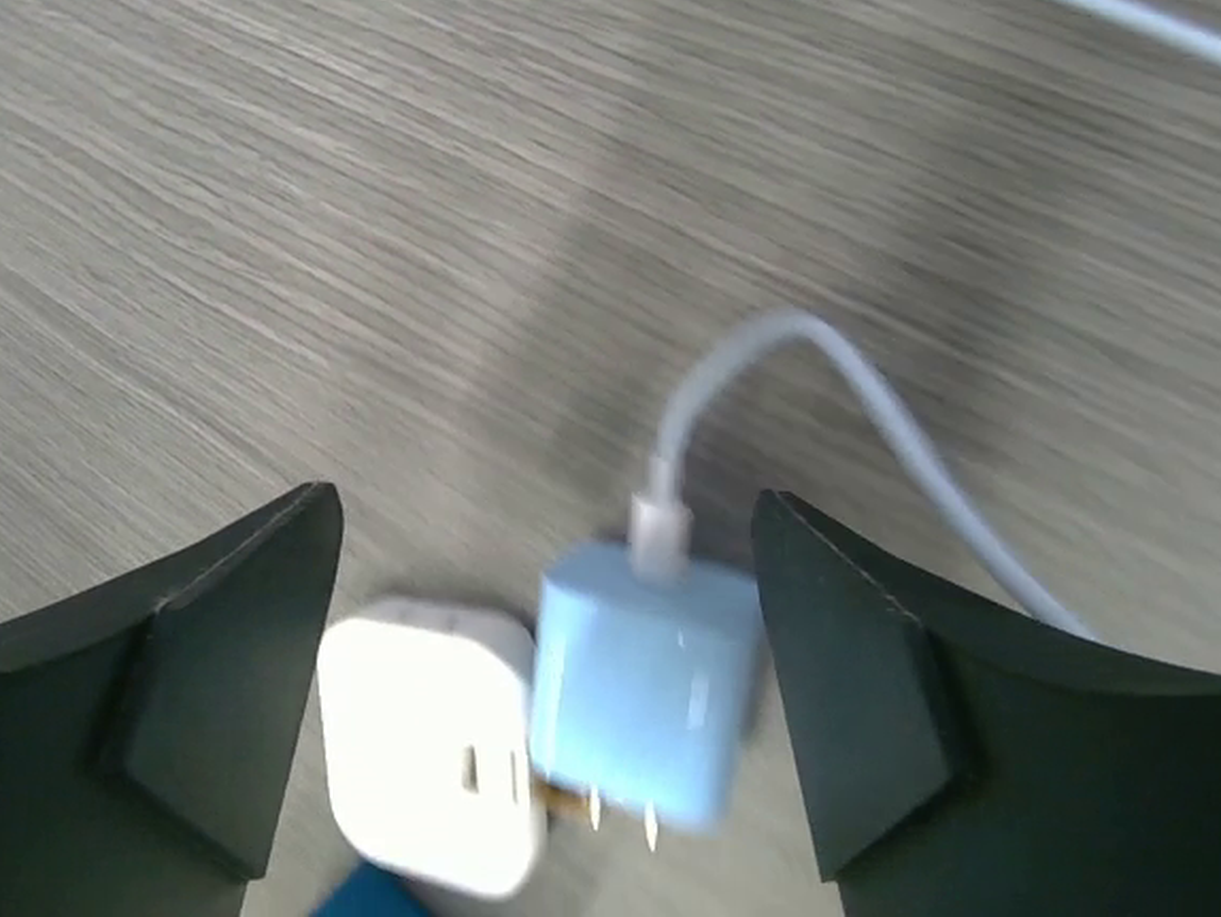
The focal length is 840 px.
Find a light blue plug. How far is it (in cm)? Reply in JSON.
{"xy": [643, 692], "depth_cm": 15.6}
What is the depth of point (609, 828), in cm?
19.7
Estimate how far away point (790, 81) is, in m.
0.15
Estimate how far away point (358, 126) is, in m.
0.19
